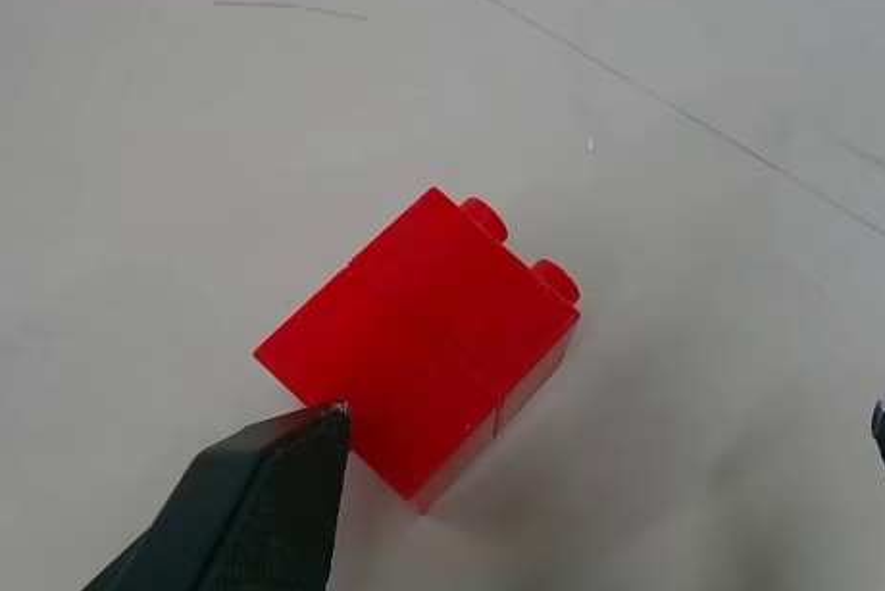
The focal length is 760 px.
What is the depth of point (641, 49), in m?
0.22
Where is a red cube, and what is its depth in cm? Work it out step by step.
Pixel: (439, 332)
Opposite edges: (353, 418), (509, 253)
Size in the image = √((509 − 353)² + (418 − 253)²) = 227 px
Physical size ≈ 3.2 cm
Depth = focal length × physical size / size in the image = 760 × 3.2 / 227 = 10.7 cm
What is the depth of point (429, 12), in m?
0.20
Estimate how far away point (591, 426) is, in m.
0.14
